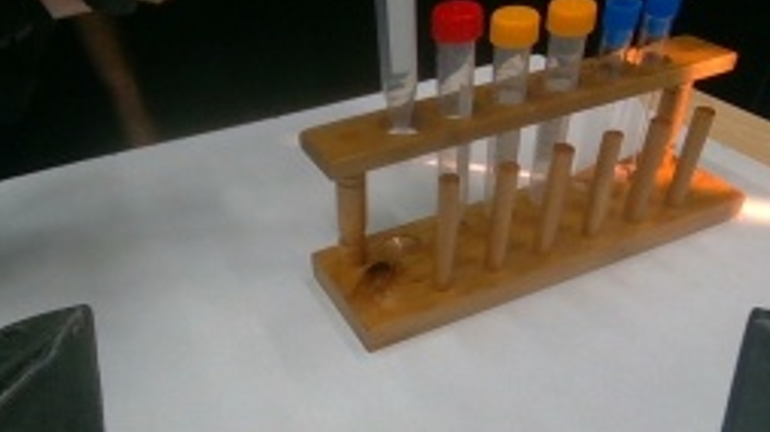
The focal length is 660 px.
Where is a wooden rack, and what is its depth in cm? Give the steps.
Location: (421, 275)
Edges: (338, 239), (700, 146)
Size in the image = sqrt((700 - 338)^2 + (239 - 146)^2) = 374 px
Actual size: about 19.2 cm
Depth = focal length * actual size / size in the image = 660 * 19.2 / 374 = 33.9 cm
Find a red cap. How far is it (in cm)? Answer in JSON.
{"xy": [458, 13], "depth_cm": 27.5}
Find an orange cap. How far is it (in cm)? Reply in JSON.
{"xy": [515, 19], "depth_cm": 28.8}
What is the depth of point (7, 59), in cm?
30.5
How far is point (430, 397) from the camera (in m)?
0.28
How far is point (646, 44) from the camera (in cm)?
33.6
